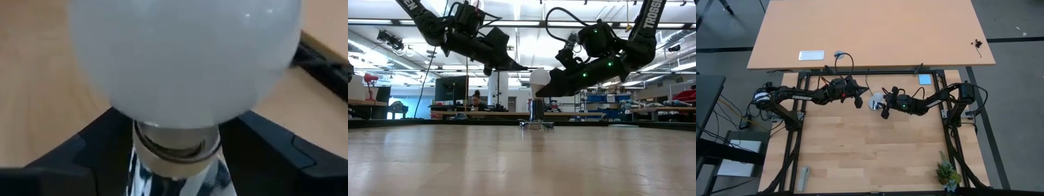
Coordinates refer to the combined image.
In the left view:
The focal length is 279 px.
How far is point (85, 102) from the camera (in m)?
0.228
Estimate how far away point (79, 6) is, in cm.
6.7
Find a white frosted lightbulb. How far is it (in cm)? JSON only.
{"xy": [184, 16], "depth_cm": 5.7}
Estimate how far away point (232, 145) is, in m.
0.090
